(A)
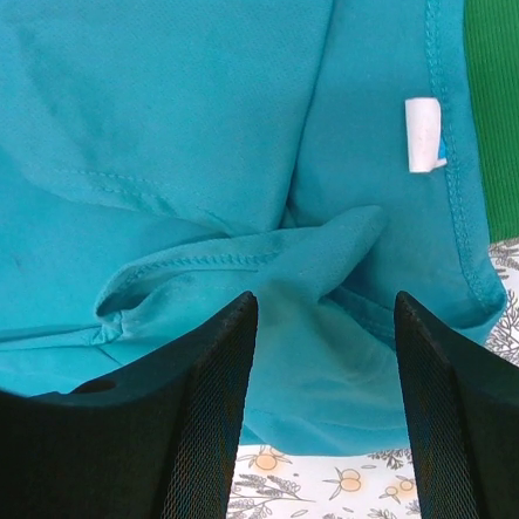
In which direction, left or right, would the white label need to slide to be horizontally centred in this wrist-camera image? left
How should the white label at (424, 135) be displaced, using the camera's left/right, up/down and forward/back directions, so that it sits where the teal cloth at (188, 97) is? 89 mm to the left, 17 mm up and 11 mm forward
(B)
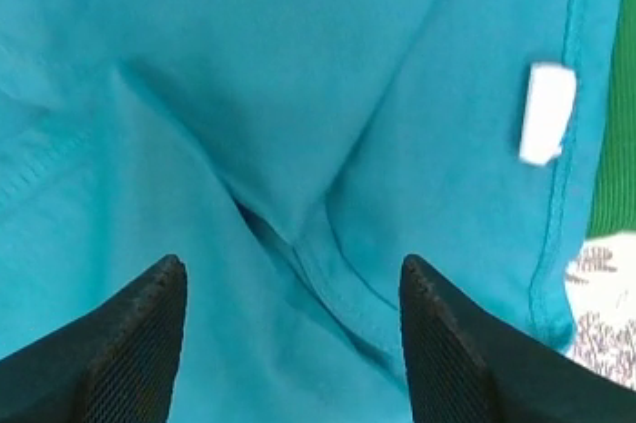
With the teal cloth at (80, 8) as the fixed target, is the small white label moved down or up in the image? up
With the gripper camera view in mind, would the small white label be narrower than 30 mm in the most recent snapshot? yes
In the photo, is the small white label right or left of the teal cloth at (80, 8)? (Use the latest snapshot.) right
